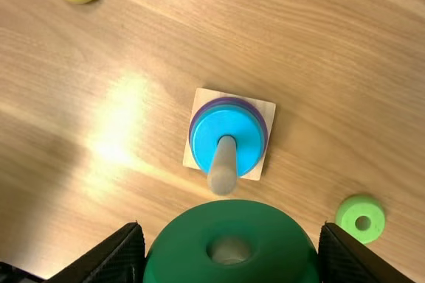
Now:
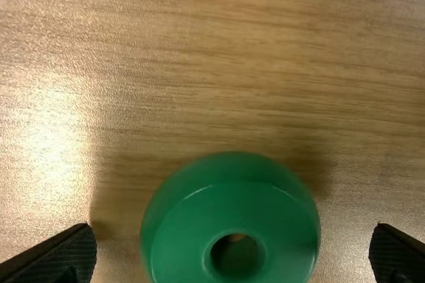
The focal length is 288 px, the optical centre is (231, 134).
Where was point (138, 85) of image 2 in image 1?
[390, 81]
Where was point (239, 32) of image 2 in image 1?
[422, 76]
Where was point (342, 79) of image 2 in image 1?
out of view
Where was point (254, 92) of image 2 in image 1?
[420, 94]
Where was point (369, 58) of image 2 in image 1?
out of view
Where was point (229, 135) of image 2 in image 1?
[408, 104]
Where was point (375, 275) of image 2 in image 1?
on the gripper
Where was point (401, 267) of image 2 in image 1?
on the gripper
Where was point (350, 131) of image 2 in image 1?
out of view
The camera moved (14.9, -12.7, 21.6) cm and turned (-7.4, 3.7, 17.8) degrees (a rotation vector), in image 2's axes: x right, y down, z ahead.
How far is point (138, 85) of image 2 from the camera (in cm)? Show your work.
Match in image 1: (390, 81)
Lens distortion: small
With the camera's turn undone = (390, 81) rotated by (7.4, -3.7, -17.8) degrees = (343, 0)
Disparity in x = 343 - 138 = 205 px
Pixels from centre = 343 - 231 = 112 px
Depth = (focal length * move right - pixels from centre * move ahead) / disparity = (288 * 14.9 - 112 * 21.6) / 205 = (4291.2 - 2419.2) / 205 = 1872 / 205 = 9.1 cm
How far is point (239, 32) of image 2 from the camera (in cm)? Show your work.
Match in image 1: (422, 76)
Lens distortion: small
With the camera's turn undone = (422, 76) rotated by (7.4, -3.7, -17.8) degrees = (372, -15)
Disparity in x = 372 - 239 = 133 px
Pixels from centre = 372 - 231 = 141 px
Depth = (focal length * move right - pixels from centre * move ahead) / disparity = (288 * 14.9 - 141 * 21.6) / 133 = (4291.2 - 3045.6) / 133 = 1245.6 / 133 = 9.4 cm
